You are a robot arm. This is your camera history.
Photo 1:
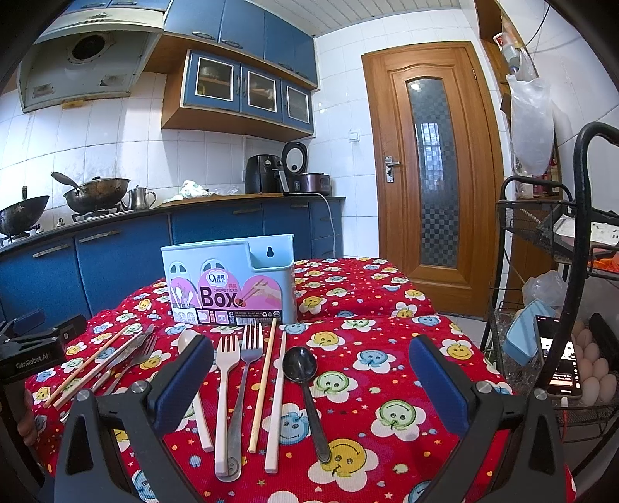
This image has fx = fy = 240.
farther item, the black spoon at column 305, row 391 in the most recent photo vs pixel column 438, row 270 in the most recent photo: pixel column 438, row 270 in the most recent photo
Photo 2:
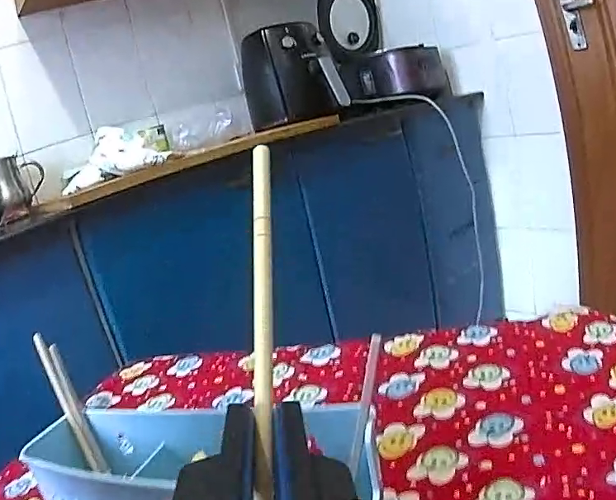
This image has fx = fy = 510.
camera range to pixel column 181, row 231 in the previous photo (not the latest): 79.5 cm
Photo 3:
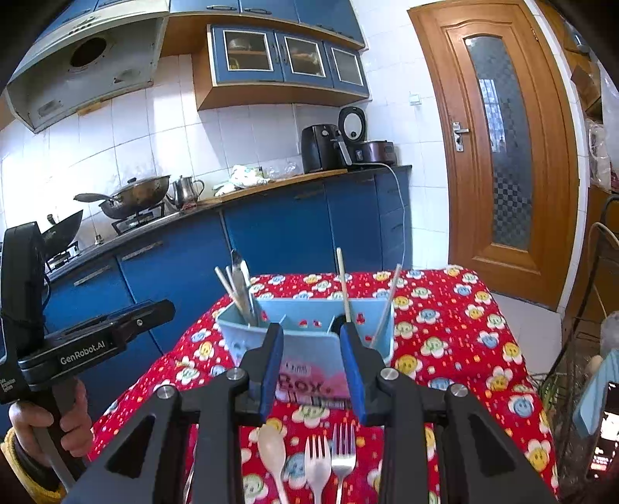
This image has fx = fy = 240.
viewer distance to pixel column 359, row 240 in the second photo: 116.6 cm
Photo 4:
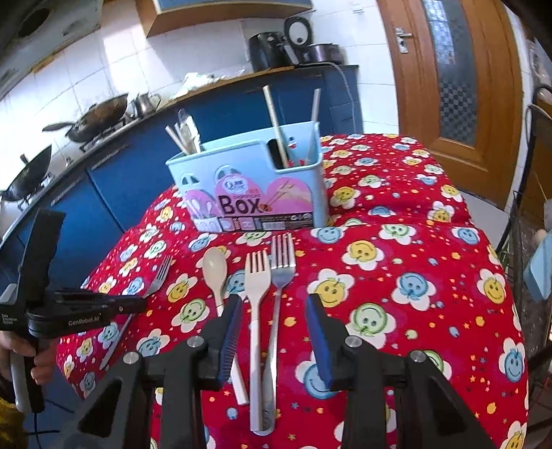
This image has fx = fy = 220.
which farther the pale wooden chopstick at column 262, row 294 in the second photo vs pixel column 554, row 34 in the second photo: pixel column 554, row 34 in the second photo
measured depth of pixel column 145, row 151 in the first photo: 97.3 cm
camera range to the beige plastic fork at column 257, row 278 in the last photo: 20.5 cm
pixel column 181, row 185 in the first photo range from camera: 120.5 cm
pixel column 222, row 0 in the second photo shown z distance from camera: 145.3 cm
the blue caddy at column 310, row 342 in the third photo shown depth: 20.8 cm
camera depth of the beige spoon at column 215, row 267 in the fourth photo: 22.1 cm
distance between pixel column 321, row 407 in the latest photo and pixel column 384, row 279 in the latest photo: 11.4 cm
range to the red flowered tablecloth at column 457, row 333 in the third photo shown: 29.0 cm
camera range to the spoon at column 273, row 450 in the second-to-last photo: 18.5 cm
